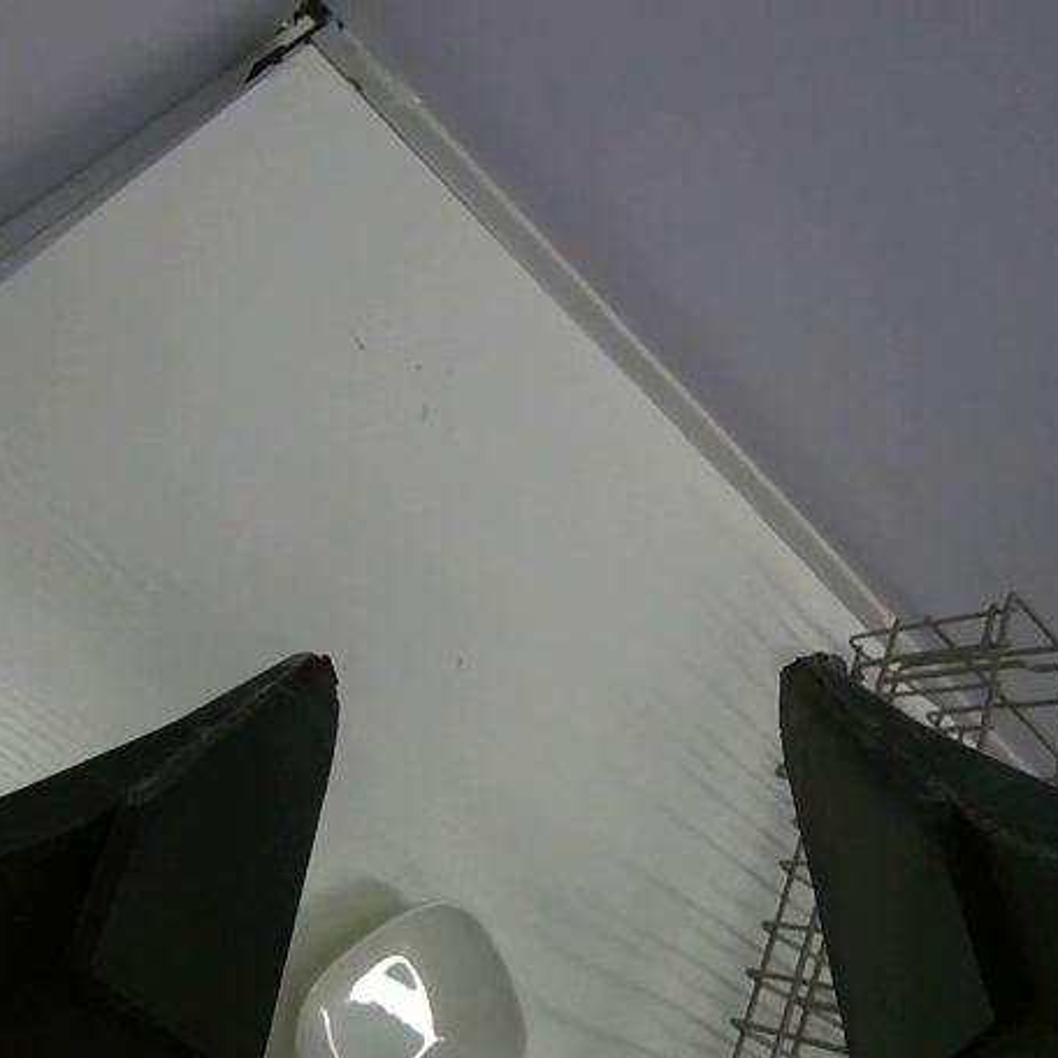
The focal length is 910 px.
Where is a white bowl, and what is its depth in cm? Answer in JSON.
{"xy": [411, 1026], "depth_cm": 43.2}
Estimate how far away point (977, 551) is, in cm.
65.4
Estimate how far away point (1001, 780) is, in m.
0.091
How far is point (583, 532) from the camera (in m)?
0.571
